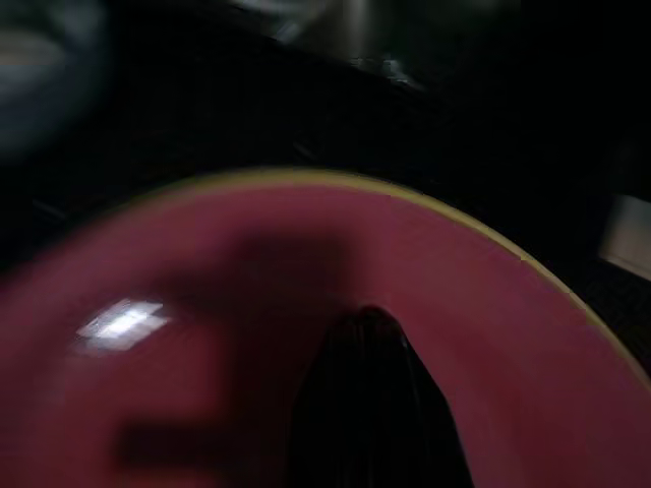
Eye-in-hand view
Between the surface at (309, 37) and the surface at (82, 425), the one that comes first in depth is the surface at (82, 425).
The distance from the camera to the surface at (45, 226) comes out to 16.4 centimetres.
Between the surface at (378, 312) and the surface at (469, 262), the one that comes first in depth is the surface at (378, 312).
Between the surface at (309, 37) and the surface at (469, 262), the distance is 18.0 centimetres.
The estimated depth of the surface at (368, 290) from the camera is 10.6 centimetres.
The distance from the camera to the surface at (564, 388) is 10.7 centimetres.
